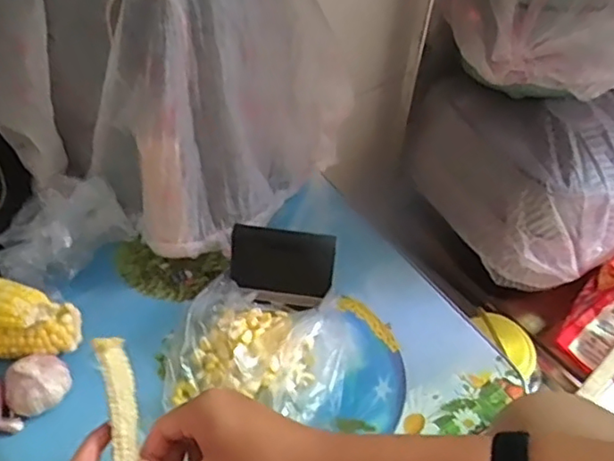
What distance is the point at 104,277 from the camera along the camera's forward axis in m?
0.61

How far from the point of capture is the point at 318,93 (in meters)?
0.66

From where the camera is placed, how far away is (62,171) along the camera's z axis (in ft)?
1.99

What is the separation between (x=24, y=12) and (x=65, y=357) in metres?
0.29

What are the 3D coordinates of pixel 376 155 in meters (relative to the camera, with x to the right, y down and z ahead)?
(0.125, -0.135, 1.096)

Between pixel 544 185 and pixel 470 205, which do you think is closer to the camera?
pixel 544 185

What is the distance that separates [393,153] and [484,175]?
18.5cm

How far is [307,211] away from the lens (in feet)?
2.28

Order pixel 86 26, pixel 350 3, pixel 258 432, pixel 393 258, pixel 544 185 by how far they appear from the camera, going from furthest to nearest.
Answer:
pixel 350 3 > pixel 544 185 > pixel 393 258 > pixel 86 26 > pixel 258 432

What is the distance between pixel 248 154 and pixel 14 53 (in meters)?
0.21

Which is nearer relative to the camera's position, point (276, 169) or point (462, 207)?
point (276, 169)

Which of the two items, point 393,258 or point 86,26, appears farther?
point 393,258

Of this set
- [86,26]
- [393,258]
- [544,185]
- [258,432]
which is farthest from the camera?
[544,185]

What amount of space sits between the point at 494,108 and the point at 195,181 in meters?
0.57

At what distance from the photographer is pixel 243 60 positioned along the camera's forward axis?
53.9cm

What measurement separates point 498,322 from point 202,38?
0.60 m

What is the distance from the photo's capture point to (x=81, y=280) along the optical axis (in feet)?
1.97

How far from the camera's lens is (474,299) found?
3.608ft

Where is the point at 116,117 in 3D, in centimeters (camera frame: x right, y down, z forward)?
(-16.4, -9.8, 52.7)

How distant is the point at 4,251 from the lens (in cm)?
57.0

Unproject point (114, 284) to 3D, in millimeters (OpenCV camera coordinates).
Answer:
(-192, 54, 604)

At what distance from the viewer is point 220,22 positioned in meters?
0.50

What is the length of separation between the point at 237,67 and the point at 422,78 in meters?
0.48
